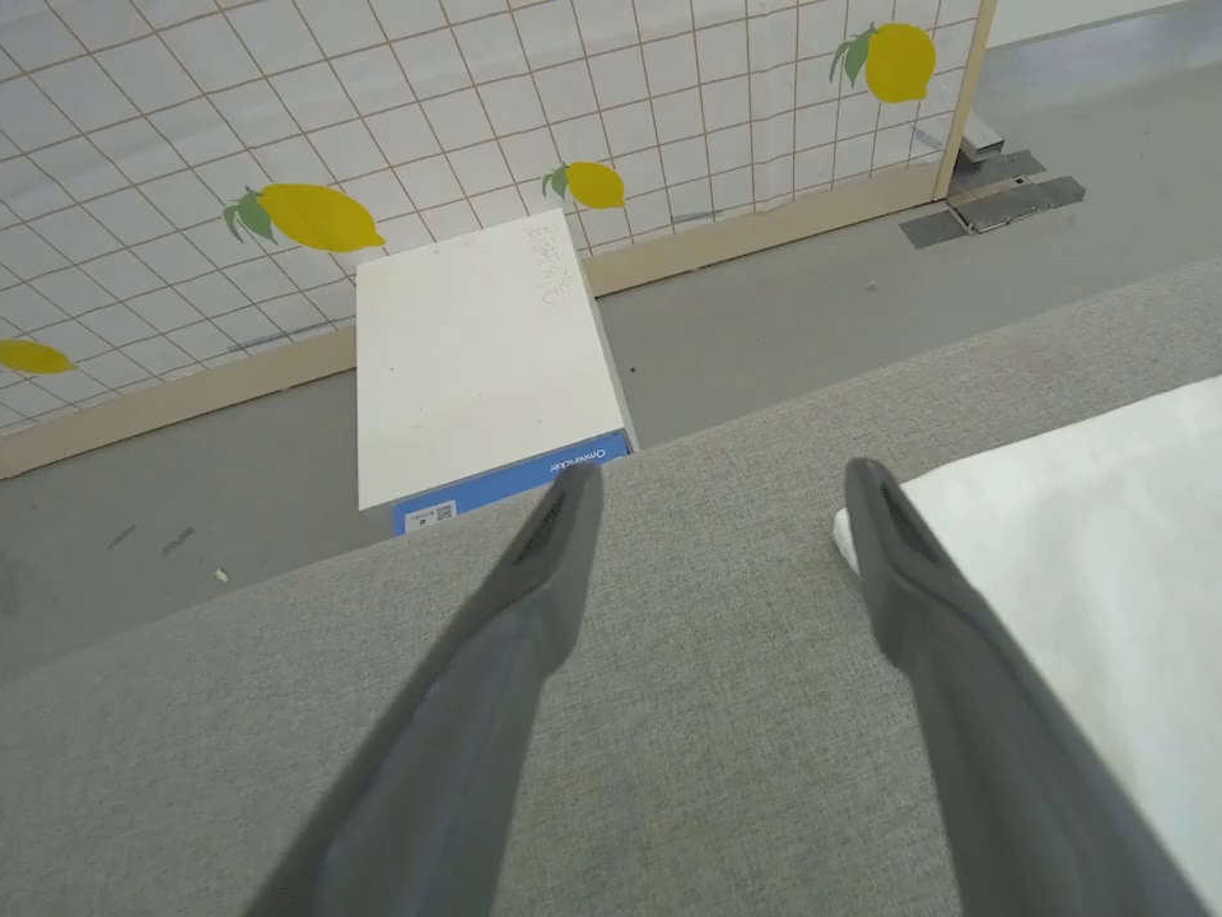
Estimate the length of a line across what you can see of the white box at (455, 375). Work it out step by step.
True size: about 22.8 cm
Edge pixels: (357, 406), (602, 330)
Size in pixels = sqrt((602 - 357)^2 + (406 - 330)^2) = 257 px
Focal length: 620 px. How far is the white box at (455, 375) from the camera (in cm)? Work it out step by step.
Distance from the camera = focal length * true size / size in pixels = 620 * 22.8 / 257 = 55.0 cm
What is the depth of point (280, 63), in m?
0.471
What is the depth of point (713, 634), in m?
0.196
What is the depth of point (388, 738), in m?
0.062
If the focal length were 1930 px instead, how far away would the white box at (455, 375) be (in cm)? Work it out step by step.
Distance from the camera = focal length * true size / size in pixels = 1930 * 22.8 / 257 = 171.2 cm
